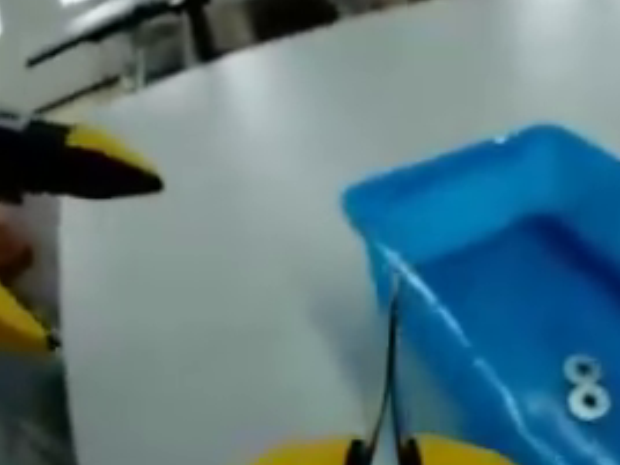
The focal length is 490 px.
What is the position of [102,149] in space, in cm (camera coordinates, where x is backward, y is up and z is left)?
(-19.5, 3.4, 9.0)

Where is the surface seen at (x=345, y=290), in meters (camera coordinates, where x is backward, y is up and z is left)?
(-0.246, -0.029, -0.018)

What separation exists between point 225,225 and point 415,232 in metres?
0.138

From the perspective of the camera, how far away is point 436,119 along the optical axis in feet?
1.260

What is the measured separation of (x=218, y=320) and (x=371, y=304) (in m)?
0.079

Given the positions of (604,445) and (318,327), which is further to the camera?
(318,327)

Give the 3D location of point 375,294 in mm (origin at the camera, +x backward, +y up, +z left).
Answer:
(-238, -31, -32)

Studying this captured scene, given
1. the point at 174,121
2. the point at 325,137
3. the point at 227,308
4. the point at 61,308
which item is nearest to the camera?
the point at 227,308

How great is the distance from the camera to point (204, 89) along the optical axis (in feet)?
1.938

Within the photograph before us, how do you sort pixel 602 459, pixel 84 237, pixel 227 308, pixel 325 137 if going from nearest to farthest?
1. pixel 602 459
2. pixel 227 308
3. pixel 84 237
4. pixel 325 137

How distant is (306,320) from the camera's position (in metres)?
0.236

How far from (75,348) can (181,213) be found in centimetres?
13.0

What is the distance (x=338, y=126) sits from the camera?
0.409 m

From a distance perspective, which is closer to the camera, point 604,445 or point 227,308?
point 604,445

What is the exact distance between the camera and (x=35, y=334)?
0.393 feet

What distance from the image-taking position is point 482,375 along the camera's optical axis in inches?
5.19

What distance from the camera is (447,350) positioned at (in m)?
0.158

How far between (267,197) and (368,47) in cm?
34.9

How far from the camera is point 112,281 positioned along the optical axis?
29.7cm

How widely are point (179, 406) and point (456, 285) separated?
14.2cm

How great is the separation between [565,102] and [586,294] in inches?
9.12

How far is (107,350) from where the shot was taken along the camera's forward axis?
24.7 centimetres

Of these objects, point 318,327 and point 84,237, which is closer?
point 318,327
